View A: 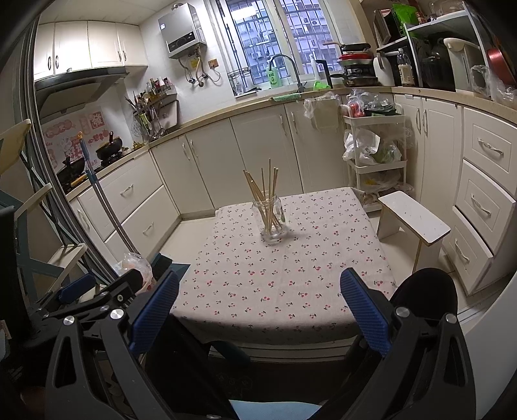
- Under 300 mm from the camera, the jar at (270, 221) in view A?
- no
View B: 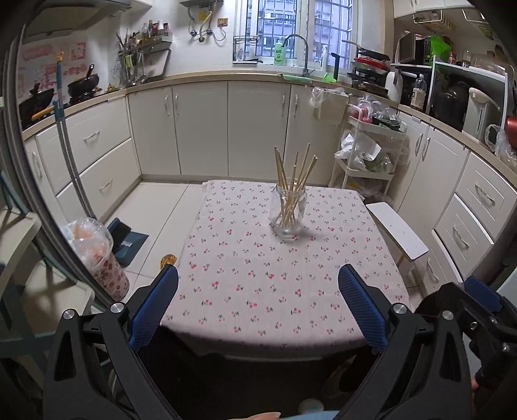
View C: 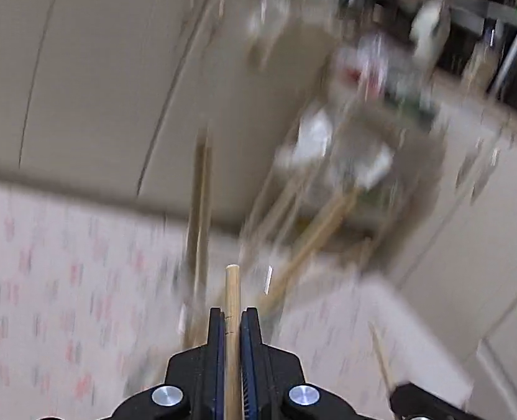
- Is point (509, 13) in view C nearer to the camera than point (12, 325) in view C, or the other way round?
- point (12, 325) in view C
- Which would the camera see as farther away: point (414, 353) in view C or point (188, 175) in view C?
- point (188, 175) in view C
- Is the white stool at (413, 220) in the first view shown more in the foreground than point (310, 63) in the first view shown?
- yes
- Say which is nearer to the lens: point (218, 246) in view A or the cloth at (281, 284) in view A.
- the cloth at (281, 284) in view A
